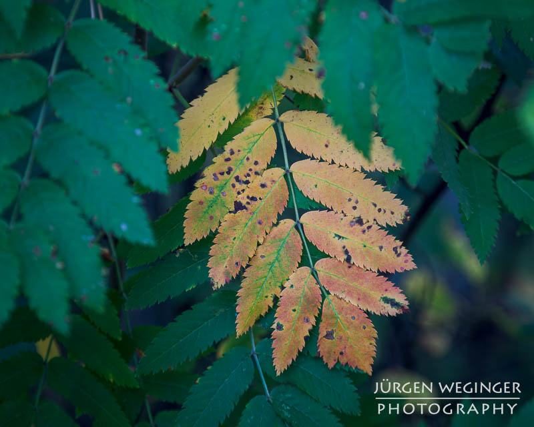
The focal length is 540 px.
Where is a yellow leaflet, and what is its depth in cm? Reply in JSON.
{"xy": [229, 179], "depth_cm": 20.6}
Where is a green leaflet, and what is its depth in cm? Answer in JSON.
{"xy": [405, 97], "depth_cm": 16.2}
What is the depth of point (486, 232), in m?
0.228
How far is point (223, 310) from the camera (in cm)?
21.7
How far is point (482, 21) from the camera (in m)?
0.165
